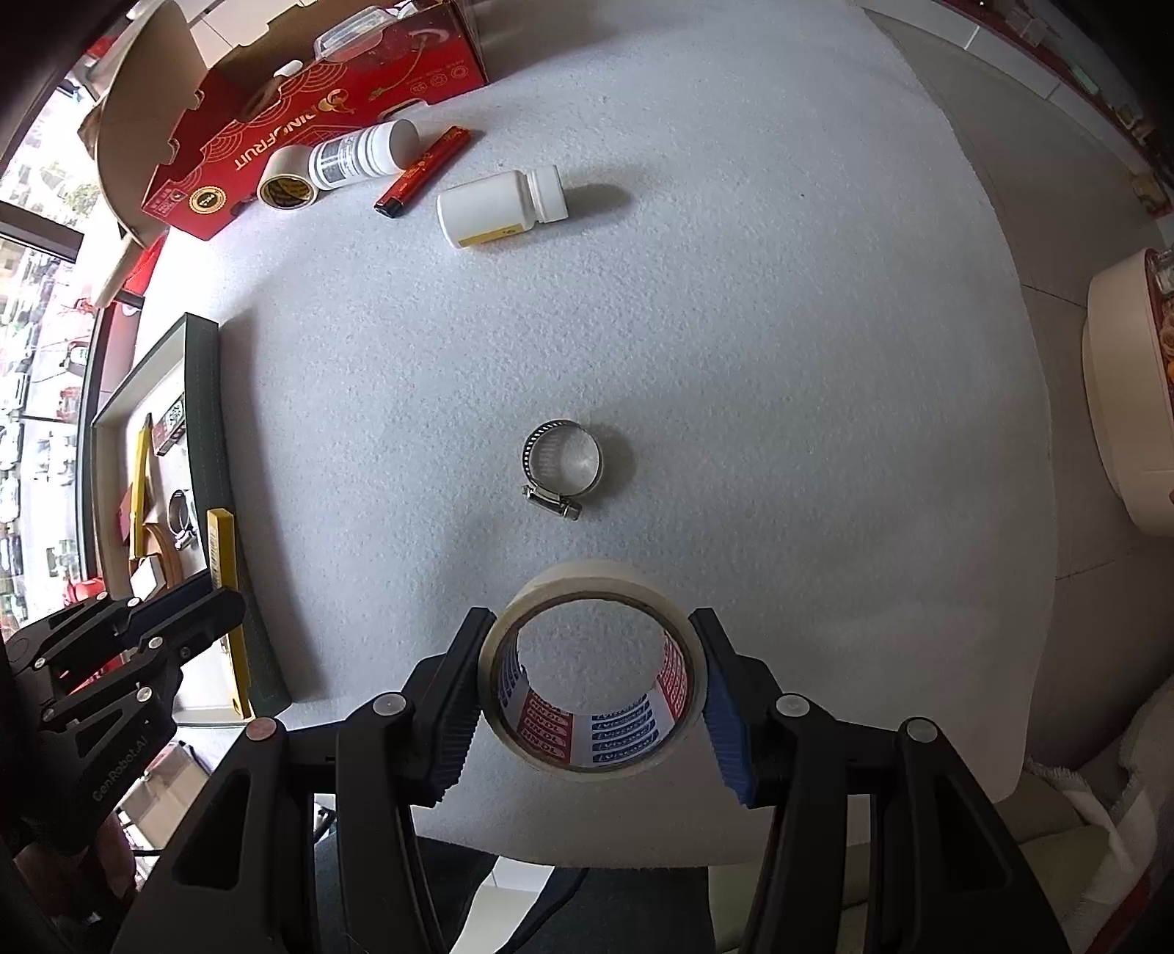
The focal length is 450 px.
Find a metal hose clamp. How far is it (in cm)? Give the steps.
Position in the image: (561, 465)
Edge pixels: (542, 506), (579, 424)
Apparent span = √((579 - 542)² + (506 - 424)²) = 90 px
True span ≈ 4.5 cm
Distance = focal length · true span / apparent span = 450 · 4.5 / 90 = 22.5 cm
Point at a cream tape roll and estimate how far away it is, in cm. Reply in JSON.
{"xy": [593, 674], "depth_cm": 23.1}
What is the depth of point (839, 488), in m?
0.218
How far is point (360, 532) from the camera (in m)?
0.239
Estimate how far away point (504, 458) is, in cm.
23.2
